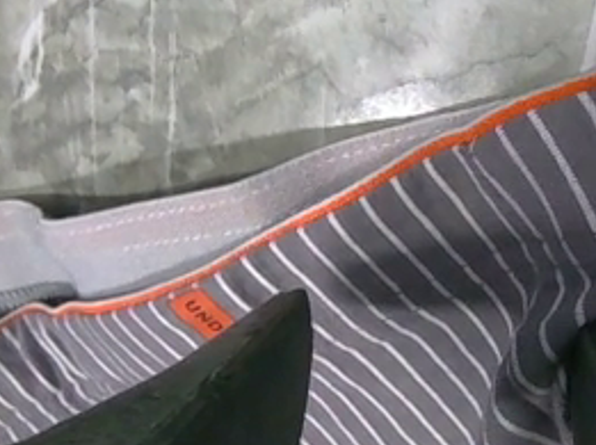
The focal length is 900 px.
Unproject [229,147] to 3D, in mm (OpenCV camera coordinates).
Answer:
(-12, -14, 173)

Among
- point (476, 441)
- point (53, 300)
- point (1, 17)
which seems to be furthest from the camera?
point (53, 300)

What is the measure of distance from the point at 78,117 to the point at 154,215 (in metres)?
0.025

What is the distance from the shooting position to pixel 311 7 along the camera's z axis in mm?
149

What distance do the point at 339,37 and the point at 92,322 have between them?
0.098 meters

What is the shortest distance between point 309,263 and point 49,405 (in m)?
0.103

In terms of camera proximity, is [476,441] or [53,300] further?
[53,300]

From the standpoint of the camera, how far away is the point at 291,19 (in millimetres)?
152

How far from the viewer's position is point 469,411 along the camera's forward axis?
165mm

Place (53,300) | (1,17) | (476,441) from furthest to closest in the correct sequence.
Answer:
1. (53,300)
2. (1,17)
3. (476,441)

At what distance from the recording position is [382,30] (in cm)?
14.3

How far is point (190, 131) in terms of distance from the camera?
17.6 cm

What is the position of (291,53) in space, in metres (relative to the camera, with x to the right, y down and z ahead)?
(-0.001, -0.029, 0.155)

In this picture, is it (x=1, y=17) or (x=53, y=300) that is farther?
(x=53, y=300)

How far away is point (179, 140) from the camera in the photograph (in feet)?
0.587

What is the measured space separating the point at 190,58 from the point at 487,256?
0.065m

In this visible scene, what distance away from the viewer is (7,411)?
0.821 feet

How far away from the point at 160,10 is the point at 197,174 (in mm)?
32

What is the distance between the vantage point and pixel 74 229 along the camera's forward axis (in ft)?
0.670

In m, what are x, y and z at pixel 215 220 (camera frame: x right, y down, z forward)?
(-0.015, -0.001, 0.181)

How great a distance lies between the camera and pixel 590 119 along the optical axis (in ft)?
0.414

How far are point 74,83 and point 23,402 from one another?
0.096m
